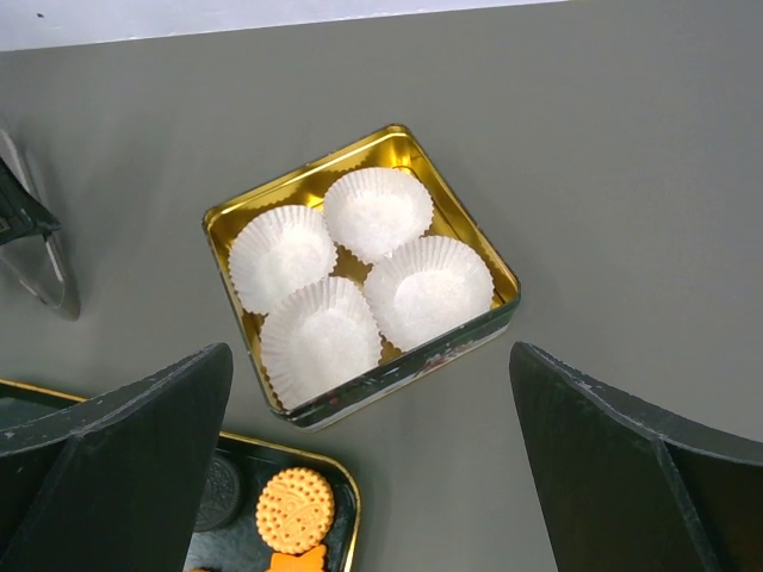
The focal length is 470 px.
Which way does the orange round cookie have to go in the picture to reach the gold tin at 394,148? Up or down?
Up.

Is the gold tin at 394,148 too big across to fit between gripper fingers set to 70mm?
Yes.

